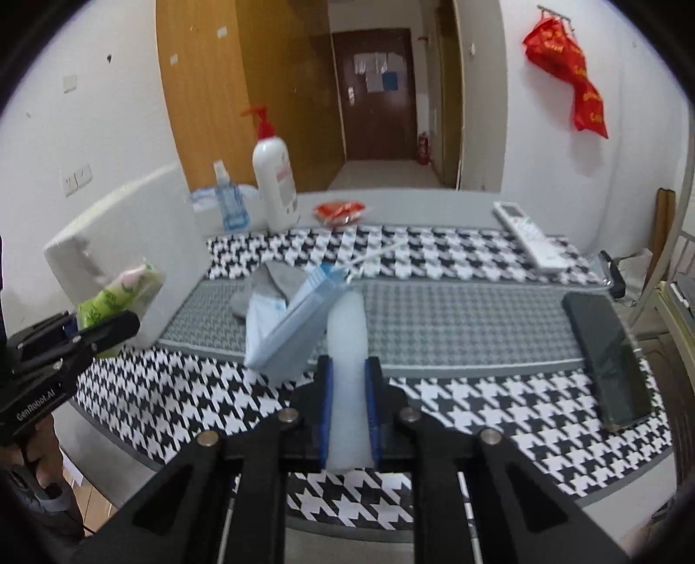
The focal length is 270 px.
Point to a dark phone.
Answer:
(608, 360)

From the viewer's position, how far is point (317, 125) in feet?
7.311

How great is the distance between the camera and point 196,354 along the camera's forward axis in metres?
0.235

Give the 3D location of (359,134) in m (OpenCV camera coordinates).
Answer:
(0.162, -2.287, 3.296)

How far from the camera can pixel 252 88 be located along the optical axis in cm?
106.1

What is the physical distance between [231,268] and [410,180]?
2.815m

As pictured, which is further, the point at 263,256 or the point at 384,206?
the point at 384,206

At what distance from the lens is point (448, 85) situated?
1.817 meters

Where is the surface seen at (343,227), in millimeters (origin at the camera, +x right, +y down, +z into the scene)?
(-6, -103, 394)

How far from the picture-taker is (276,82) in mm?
1297

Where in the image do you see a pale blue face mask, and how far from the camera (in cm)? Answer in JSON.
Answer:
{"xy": [296, 330], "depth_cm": 16.4}

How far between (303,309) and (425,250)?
0.220 meters

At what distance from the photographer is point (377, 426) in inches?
3.05

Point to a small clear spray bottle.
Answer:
[228,200]

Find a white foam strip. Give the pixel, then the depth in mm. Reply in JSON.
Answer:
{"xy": [348, 369], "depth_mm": 121}

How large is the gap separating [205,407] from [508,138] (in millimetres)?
1406

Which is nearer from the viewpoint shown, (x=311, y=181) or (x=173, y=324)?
(x=173, y=324)

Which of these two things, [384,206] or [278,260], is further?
[384,206]

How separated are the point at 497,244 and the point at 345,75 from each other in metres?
3.770

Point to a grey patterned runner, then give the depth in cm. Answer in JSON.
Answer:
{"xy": [456, 321], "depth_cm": 23.5}

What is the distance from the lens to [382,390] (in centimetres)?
9.7

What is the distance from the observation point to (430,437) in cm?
6.8

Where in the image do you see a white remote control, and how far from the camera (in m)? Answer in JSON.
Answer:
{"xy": [528, 237], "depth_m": 0.301}
